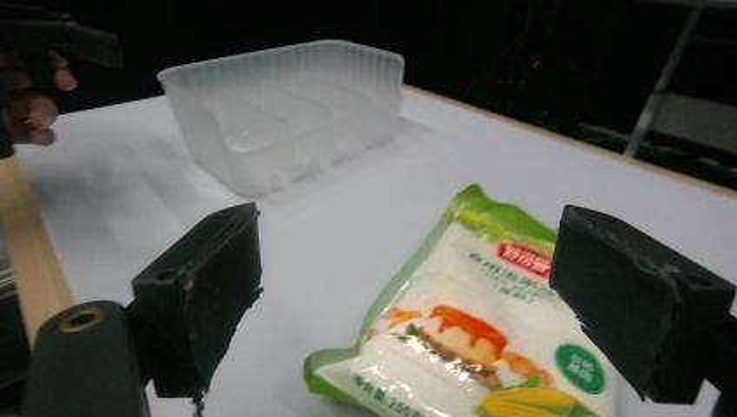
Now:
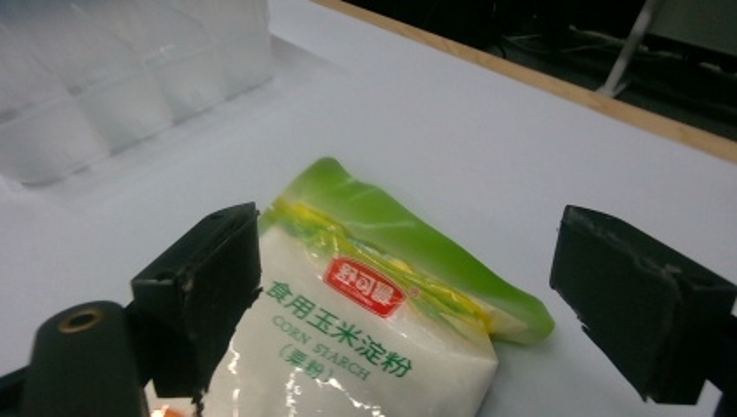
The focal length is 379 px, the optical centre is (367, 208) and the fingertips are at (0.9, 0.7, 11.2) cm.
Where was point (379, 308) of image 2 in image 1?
[539, 272]
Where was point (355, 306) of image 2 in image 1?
[524, 270]
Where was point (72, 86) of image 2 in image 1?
[279, 133]
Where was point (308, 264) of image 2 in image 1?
[484, 245]
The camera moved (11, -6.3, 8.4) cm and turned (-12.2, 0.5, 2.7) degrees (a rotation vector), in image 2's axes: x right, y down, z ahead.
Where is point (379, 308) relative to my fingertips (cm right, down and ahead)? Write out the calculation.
In image 1: (539, 272)
Lens distortion: small
With the camera's turn undone = (539, 272) rotated by (12.2, -0.5, -2.7) degrees = (534, 183)
Disparity in x = 534 - 379 = 155 px
Pixels from centre = 534 - 367 = 167 px
Depth = (focal length * move right - pixels from centre * move ahead) / disparity = (379 * 11 - 167 * 8.4) / 155 = (4169 - 1402.8) / 155 = 2766.2 / 155 = 17.8 cm
Right of the camera = (x - centre x) * depth / focal length = (379 - 367) * 17.8 / 379 = 0.6 cm
Down from the camera = (y - centre y) * depth / focal length = (308 - 208) * 17.8 / 379 = 4.7 cm
From the fingertips = (right, down, depth) - fingertips = (0.6, 4.7, 17.8) - (0.9, 0.7, 11.2) = (-0.3, 4.0, 6.6) cm
Between the fingers? no
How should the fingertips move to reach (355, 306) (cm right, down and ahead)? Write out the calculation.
In image 1: (524, 270)
Lens distortion: small
With the camera's turn undone = (524, 270) rotated by (12.2, -0.5, -2.7) degrees = (519, 181)
Disparity in x = 519 - 355 = 164 px
Pixels from centre = 519 - 367 = 152 px
Depth = (focal length * move right - pixels from centre * move ahead) / disparity = (379 * 11 - 152 * 8.4) / 164 = (4169 - 1276.8) / 164 = 2892.2 / 164 = 17.6 cm
Right of the camera = (x - centre x) * depth / focal length = (355 - 367) * 17.6 / 379 = -0.6 cm
Down from the camera = (y - centre y) * depth / focal length = (306 - 208) * 17.6 / 379 = 4.6 cm
From the fingertips = (right, down, depth) - fingertips = (-0.6, 4.6, 17.6) - (0.9, 0.7, 11.2) = (-1.5, 3.9, 6.4) cm
Between the fingers? no
